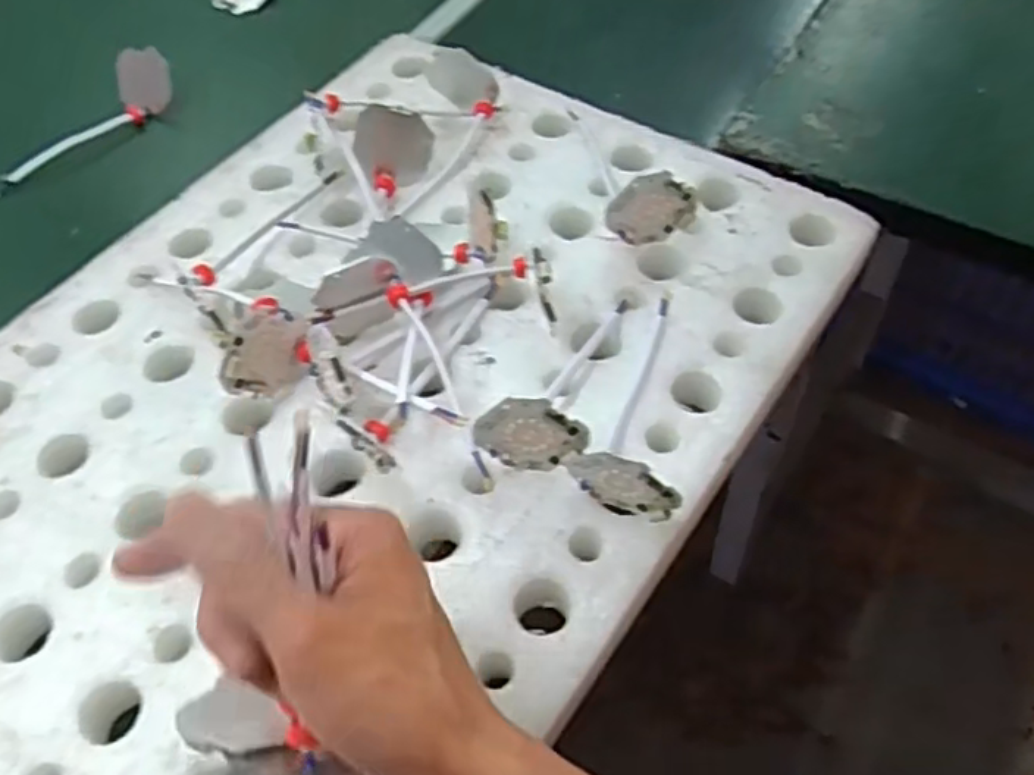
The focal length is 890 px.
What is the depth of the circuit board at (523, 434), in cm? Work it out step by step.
Edge pixels: (472, 434), (589, 434)
Real size ≈ 5.5 cm
Size in pixels = 589 − 472 = 117 px
Distance from the camera = focal length × real size ÷ size in pixels = 890 × 5.5 ÷ 117 = 41.8 cm
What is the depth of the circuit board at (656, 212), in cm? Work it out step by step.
Edge pixels: (606, 207), (697, 207)
Real size ≈ 5.1 cm
Size in pixels = 697 − 606 = 91 px
Distance from the camera = focal length × real size ÷ size in pixels = 890 × 5.1 ÷ 91 = 49.9 cm
